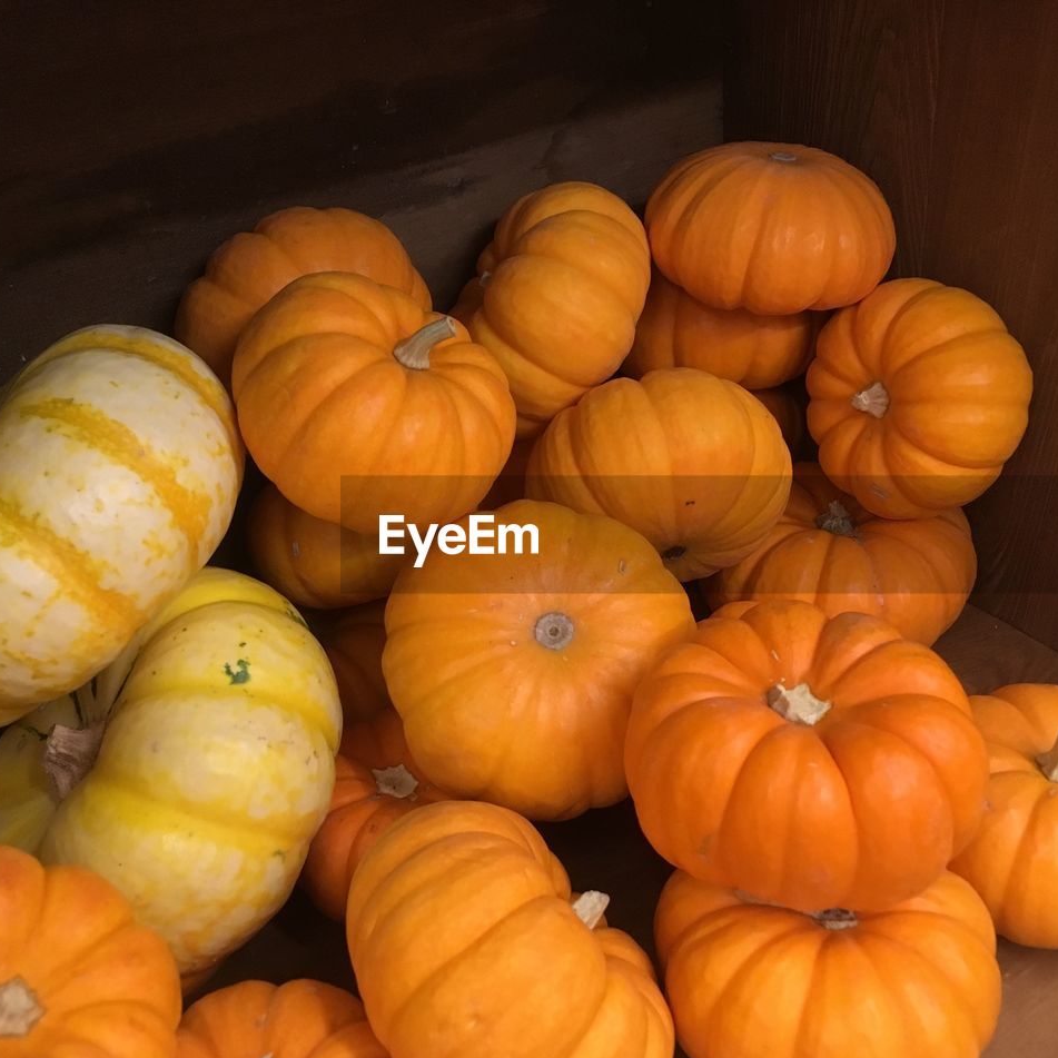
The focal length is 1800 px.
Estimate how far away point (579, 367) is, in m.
0.502
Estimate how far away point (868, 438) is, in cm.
52.9
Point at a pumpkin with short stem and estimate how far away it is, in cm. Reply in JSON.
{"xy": [804, 758], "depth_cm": 39.9}
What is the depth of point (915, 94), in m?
0.530
